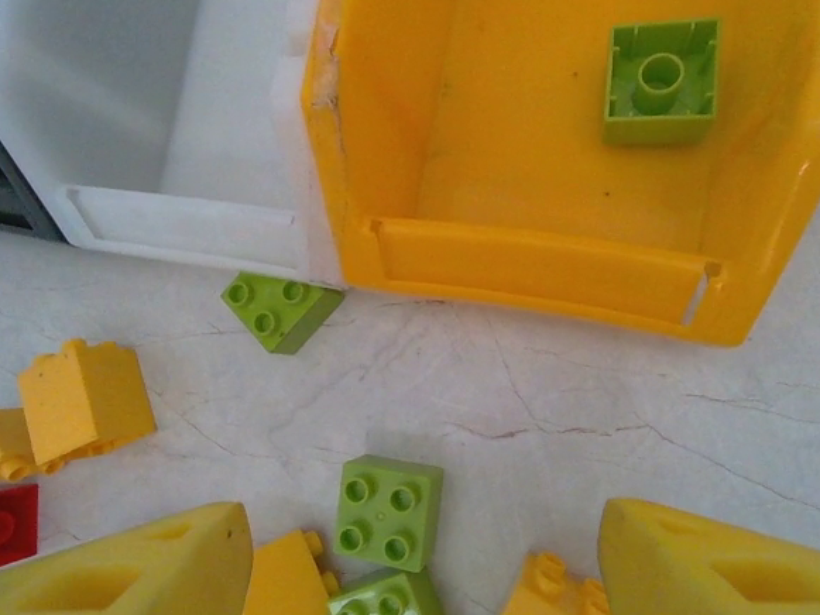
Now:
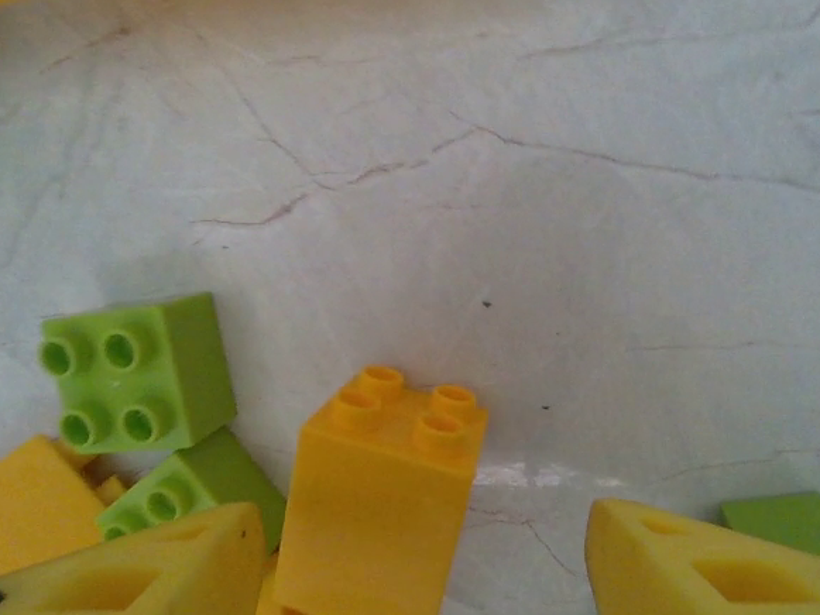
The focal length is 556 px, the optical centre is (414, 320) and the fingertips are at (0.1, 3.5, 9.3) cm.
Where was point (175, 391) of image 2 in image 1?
[421, 533]
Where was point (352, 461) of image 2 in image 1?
out of view
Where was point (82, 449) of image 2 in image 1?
[346, 552]
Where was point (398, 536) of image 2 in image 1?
out of view
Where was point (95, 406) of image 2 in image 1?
[366, 528]
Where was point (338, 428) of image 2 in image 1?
[537, 592]
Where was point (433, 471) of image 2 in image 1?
out of view
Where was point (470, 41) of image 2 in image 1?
[654, 376]
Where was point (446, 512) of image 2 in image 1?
out of view
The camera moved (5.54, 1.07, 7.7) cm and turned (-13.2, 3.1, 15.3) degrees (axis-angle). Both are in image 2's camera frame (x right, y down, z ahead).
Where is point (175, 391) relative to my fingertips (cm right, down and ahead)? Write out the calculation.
Same point in image 1: (421, 533)
Lens distortion: small
Corrected for the turn = (421, 533) rotated by (13.2, -3.1, -15.3) degrees = (428, 392)
Parallax in x = 428 - 175 = 253 px
Pixels from centre = 428 - 414 = 14 px
Depth = (focal length · move right - pixels from centre · move ahead) / parallax = (556 · 5.54 - 14 · 7.7) / 253 = (3080.24 - 107.8) / 253 = 2972.44 / 253 = 11.7 cm
Right of the camera = (x - centre x) · depth / focal length = (175 - 414) · 11.7 / 556 = -5.0 cm
Down from the camera = (y - centre y) · depth / focal length = (391 - 320) · 11.7 / 556 = 1.5 cm
Offset = (right, down, depth) - fingertips = (-5.0, 1.5, 11.7) - (0.1, 3.5, 9.3) = (-5.1, -2.0, 2.4) cm
Between the fingers? no
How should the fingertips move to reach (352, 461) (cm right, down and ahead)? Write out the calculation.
Same point in image 1: out of view, so can't triangulate
Depth ≈ 9.6 cm
Right of the camera = (x - centre x) · depth / focal length = (352 - 414) · 9.6 / 556 = -1.1 cm
Down from the camera = (y - centre y) · depth / focal length = (461 - 320) · 9.6 / 556 = 2.4 cm
Offset = (right, down, depth) - fingertips = (-1.1, 2.4, 9.6) - (0.1, 3.5, 9.3) = (-1.2, -1.1, 0.3) cm
Between the fingers? maybe
